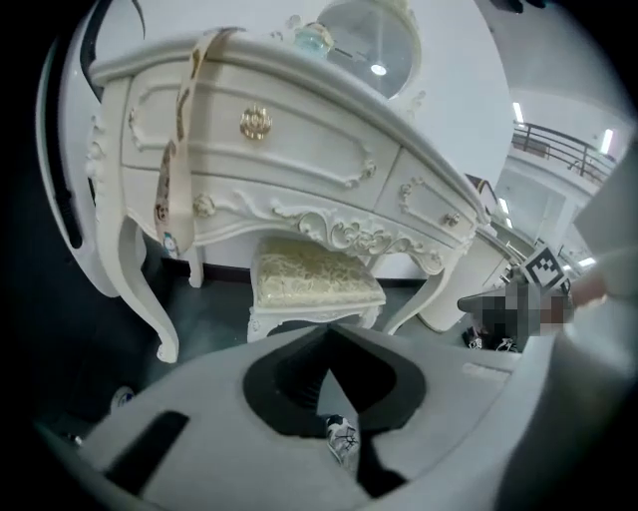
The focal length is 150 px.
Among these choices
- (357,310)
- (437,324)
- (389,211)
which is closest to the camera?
(389,211)

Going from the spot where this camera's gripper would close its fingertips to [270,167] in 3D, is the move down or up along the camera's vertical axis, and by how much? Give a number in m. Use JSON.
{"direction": "up", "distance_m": 0.156}

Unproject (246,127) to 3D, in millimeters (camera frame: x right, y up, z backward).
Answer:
(-79, 131, -117)

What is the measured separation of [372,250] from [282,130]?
0.811 ft

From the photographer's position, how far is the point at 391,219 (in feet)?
0.882

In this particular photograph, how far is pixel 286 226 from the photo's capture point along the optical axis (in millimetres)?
214

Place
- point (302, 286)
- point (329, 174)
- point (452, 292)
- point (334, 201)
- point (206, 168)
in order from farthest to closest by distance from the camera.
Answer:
point (452, 292)
point (302, 286)
point (334, 201)
point (329, 174)
point (206, 168)

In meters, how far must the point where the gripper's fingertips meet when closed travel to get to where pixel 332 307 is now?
0.249

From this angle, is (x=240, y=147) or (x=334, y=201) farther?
(x=334, y=201)

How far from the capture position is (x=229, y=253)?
2.131 feet

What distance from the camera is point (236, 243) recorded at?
633 millimetres

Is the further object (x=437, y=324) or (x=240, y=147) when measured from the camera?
(x=437, y=324)

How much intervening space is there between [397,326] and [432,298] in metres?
0.228

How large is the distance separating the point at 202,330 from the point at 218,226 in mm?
582

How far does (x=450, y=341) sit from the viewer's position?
34.20 inches

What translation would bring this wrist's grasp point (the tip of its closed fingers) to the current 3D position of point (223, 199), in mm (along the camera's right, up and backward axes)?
(-127, 119, -44)

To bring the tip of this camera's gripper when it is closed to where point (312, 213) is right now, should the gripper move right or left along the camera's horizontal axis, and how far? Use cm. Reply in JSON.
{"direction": "left", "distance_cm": 2.4}

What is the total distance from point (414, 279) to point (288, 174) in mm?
1487

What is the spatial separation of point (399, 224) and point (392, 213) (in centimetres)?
3.4

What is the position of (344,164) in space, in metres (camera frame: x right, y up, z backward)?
(0.028, 0.124, -0.187)

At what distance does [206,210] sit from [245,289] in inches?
27.19

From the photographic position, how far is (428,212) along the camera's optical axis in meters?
0.274

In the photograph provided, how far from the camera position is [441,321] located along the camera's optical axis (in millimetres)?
847

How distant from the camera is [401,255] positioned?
1.006m

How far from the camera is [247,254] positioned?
0.682m

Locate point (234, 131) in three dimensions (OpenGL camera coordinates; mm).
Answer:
(-92, 127, -116)

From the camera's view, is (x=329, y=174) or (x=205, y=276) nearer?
(x=329, y=174)
